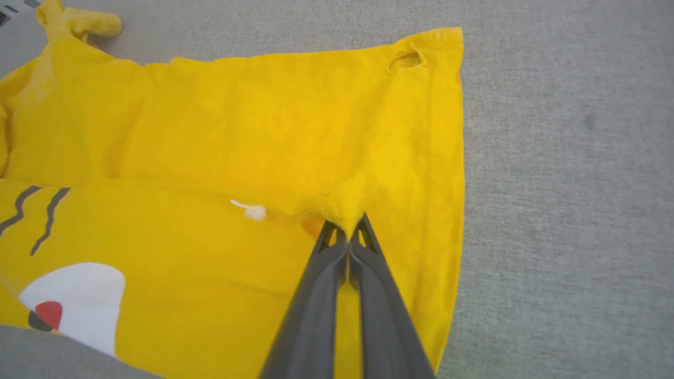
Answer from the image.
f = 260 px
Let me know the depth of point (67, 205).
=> Roughly 15.9 cm.
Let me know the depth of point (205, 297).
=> Roughly 12.9 cm.
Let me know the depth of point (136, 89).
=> Roughly 19.0 cm.
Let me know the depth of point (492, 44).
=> Roughly 15.3 cm.
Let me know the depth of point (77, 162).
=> Roughly 17.5 cm.
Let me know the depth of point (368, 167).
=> Roughly 13.6 cm.
